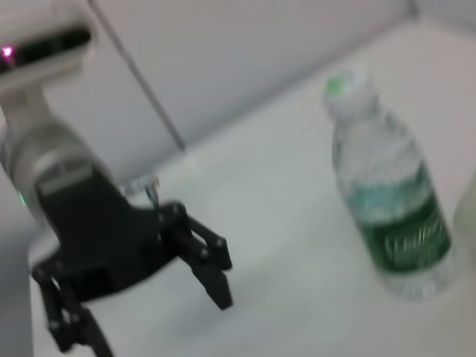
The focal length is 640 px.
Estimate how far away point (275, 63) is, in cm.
83.7
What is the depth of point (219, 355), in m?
0.521
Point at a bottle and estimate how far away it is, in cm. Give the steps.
Position in the image: (386, 190)
Opposite edges: (343, 198), (428, 170)
Span in the image = √((428 - 343)² + (198 - 170)²) = 89 px
Physical span ≈ 5.6 cm
Distance = focal length × physical span / span in the image = 640 × 5.6 / 89 = 40.3 cm
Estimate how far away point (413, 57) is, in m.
0.753
